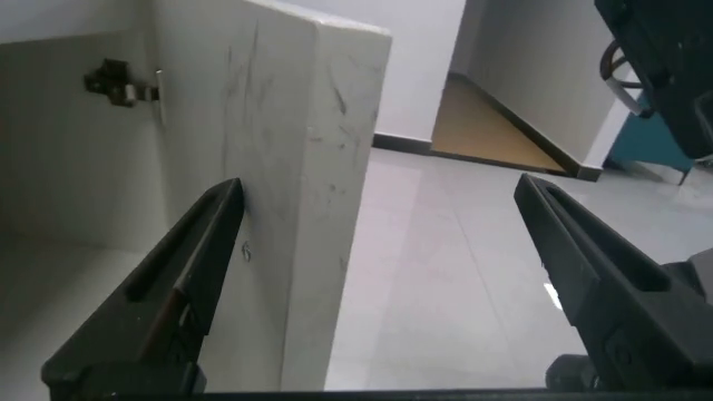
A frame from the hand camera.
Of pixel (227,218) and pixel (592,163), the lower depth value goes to pixel (227,218).
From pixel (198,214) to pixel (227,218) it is 0.9 cm.
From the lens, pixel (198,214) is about 10.4 cm away.
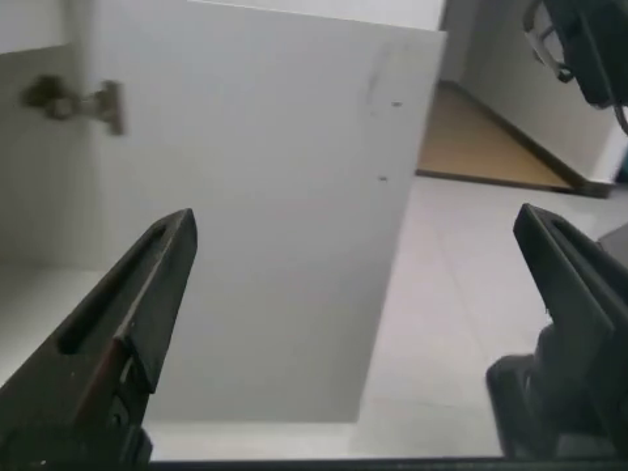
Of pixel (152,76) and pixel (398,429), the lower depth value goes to pixel (152,76).
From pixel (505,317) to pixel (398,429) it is 51.2 cm.
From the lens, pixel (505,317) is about 112.6 cm away.
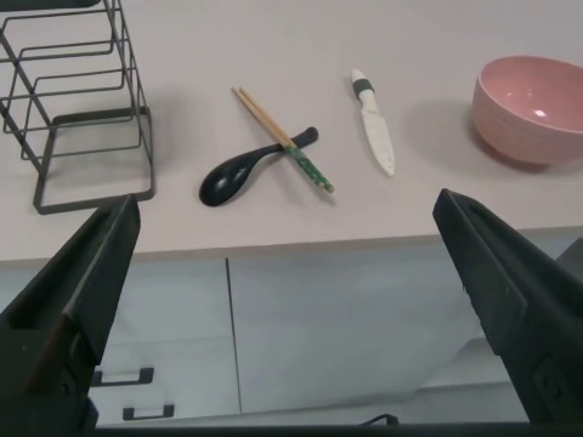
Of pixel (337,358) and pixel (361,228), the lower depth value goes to pixel (361,228).
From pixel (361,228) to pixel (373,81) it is 28.8 cm.
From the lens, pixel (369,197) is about 41.2 cm away.
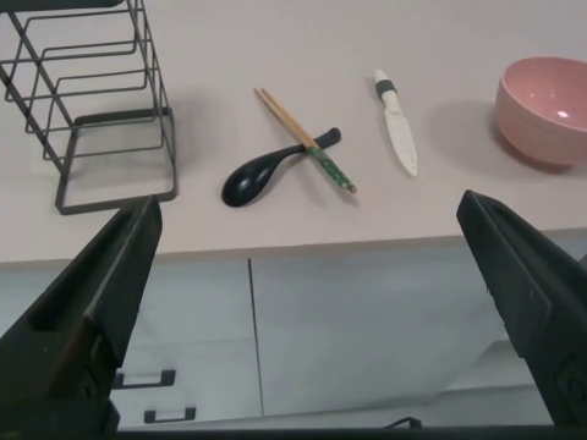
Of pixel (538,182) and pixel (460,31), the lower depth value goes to pixel (538,182).
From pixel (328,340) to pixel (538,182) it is 34.0 cm.
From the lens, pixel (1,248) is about 34.0 cm away.
